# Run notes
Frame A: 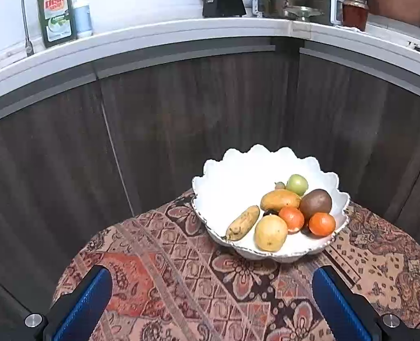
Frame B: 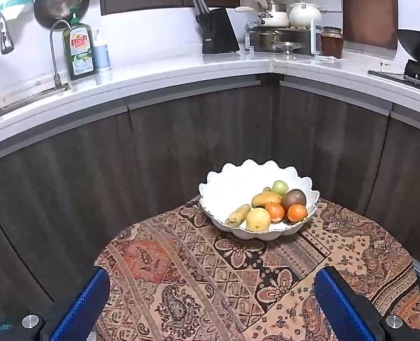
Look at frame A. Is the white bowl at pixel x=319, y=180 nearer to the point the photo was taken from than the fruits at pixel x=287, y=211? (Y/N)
N
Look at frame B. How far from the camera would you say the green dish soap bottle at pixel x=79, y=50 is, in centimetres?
Approx. 78.7 centimeters
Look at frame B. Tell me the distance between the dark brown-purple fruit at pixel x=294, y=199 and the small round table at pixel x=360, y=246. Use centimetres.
Approx. 19.4 centimeters
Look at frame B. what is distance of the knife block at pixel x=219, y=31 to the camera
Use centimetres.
Approx. 105.8 centimeters
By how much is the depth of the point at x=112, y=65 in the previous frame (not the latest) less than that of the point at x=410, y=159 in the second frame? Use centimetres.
6.0 centimeters
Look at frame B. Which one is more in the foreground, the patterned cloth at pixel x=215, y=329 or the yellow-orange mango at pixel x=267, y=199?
The patterned cloth
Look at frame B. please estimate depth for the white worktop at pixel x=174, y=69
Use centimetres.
Approx. 56.1 centimeters
